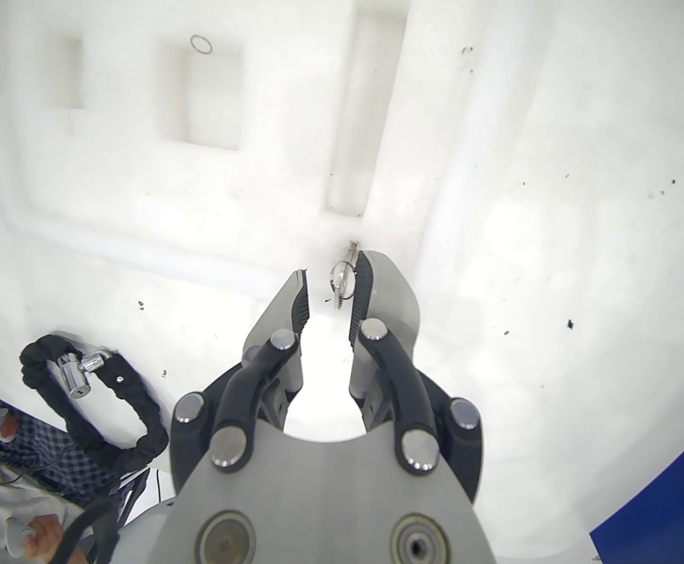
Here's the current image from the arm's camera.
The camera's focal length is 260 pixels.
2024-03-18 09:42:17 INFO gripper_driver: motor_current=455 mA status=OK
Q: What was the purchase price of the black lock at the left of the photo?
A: The photo cannot show that.
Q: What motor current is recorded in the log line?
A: 455 mA
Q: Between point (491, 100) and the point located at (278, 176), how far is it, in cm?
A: 10.8cm
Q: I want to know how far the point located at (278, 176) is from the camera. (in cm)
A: 13.9cm
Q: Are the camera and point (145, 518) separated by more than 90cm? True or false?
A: false
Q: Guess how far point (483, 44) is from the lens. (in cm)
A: 10.0cm
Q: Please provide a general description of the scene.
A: A gripper with two open jaws is positioned over a white surface that has rectangular recesses and scattered dark specks. A small, shiny, ring-like object lies between the jaws, and another thin ring is near the top left. At the left are a black loop with a metal lock and, below it, part of a person.
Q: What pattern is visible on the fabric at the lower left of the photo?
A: The dark fabric has a checked pattern.
